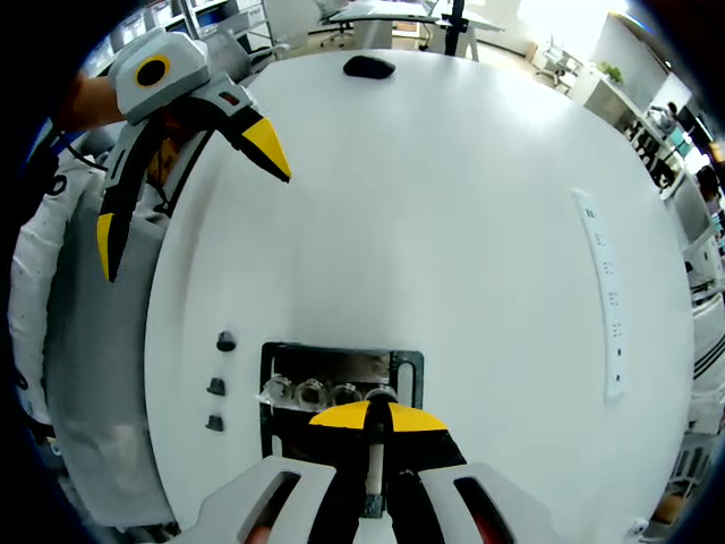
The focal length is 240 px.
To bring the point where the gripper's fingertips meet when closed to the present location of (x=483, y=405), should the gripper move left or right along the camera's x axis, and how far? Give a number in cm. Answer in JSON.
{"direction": "right", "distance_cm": 9.2}

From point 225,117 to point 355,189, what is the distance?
149 millimetres

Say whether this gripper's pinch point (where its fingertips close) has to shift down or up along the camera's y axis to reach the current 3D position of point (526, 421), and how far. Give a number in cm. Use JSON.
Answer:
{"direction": "down", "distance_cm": 6.5}

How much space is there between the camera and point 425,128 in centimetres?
26.1

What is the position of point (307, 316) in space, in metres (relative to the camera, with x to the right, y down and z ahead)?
(-0.057, 0.024, 0.200)

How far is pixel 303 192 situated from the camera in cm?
23.4

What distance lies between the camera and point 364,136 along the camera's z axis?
0.840 feet

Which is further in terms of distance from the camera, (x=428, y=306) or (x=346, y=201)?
(x=346, y=201)

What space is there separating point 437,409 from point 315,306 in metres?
0.14

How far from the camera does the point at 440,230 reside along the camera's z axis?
0.22 meters

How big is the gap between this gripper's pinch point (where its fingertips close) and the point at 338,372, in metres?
0.04

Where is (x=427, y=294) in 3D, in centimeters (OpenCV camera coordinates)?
(4.7, 0.5, 20.4)

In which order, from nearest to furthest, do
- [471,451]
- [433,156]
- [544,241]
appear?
1. [471,451]
2. [544,241]
3. [433,156]

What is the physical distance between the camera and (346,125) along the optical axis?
263 mm

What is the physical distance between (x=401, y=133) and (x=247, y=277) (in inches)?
9.78

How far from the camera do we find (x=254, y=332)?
196 mm

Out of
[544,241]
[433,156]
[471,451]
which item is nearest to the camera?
[471,451]

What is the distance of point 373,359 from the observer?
150mm

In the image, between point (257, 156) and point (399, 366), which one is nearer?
point (257, 156)

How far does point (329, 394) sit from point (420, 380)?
0.08 meters

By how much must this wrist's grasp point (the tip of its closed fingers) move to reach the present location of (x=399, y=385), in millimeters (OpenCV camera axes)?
(17, 17, 56)

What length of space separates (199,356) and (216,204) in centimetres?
17.8

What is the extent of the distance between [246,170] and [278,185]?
0.210 feet

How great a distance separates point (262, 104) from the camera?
0.959ft

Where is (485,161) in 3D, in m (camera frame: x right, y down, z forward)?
(0.140, -0.159, 0.247)

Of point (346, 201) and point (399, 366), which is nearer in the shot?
point (399, 366)

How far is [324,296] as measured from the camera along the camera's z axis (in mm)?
204
